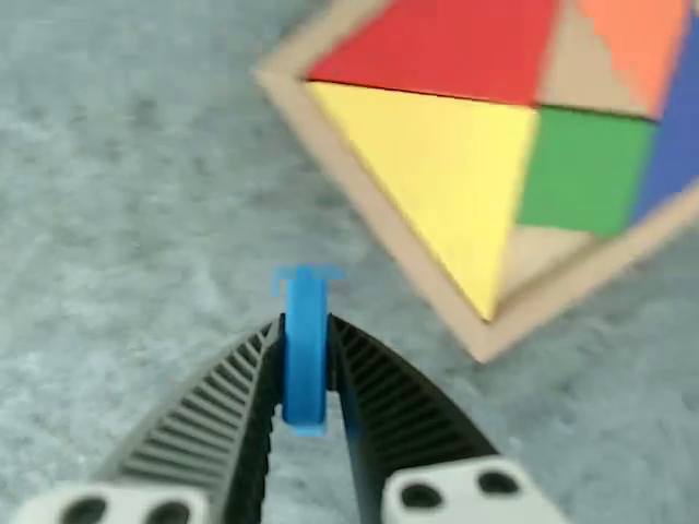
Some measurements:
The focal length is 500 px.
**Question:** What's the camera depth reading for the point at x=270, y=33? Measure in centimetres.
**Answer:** 14.2 centimeters, roughly.

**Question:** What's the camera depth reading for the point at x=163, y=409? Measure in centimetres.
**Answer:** 9.2 centimeters, roughly.

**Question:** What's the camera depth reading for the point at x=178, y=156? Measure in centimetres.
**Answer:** 15.2 centimeters, roughly.

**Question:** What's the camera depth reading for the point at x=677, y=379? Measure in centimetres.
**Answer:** 16.6 centimeters, roughly.

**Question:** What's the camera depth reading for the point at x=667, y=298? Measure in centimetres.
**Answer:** 15.5 centimeters, roughly.

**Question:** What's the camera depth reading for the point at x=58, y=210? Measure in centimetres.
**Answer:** 15.9 centimeters, roughly.

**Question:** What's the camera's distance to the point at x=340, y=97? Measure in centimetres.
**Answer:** The point at x=340, y=97 sits about 13.5 centimeters away.

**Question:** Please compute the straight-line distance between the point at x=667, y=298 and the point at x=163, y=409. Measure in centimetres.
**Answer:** They're about 15.0 centimeters apart.

